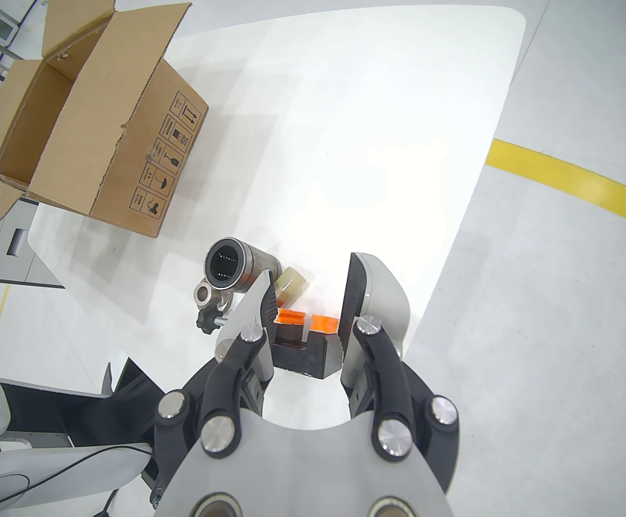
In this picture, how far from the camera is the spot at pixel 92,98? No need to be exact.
About 22 cm.

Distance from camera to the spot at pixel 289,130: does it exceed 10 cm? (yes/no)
Yes.

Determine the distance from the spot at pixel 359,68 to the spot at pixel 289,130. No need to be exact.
About 12 cm.

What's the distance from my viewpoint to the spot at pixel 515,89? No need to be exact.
About 81 cm.

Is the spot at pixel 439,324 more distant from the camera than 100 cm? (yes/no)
No.

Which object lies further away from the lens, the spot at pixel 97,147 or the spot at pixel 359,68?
The spot at pixel 359,68.

